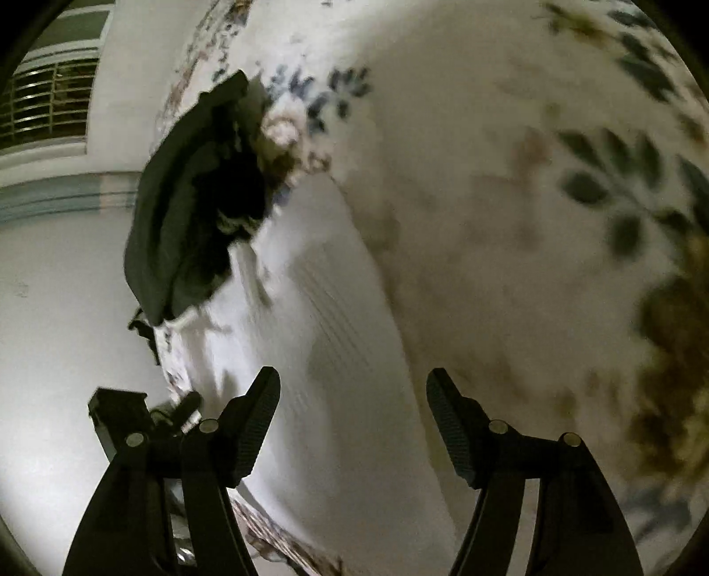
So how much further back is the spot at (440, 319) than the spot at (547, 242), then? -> 44 mm.
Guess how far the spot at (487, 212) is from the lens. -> 128 mm.
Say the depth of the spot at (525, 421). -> 118 mm.
